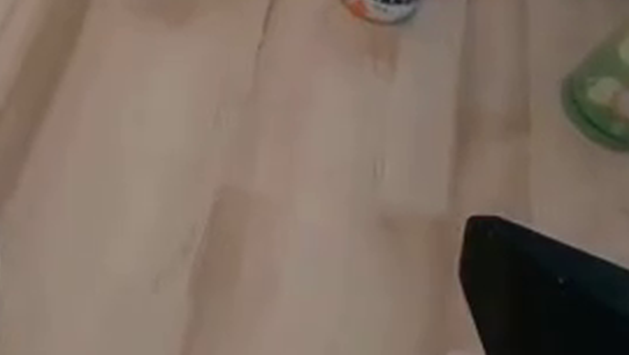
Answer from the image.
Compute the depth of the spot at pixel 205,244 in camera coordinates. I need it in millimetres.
Approx. 417 mm.
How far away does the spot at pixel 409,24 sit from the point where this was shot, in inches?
Approx. 21.4 in.
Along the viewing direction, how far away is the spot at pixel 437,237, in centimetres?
Approx. 46.3 cm.
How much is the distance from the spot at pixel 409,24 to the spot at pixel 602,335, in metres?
Approx. 0.474 m.
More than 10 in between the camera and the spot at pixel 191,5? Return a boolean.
True
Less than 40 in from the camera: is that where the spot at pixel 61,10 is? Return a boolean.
True
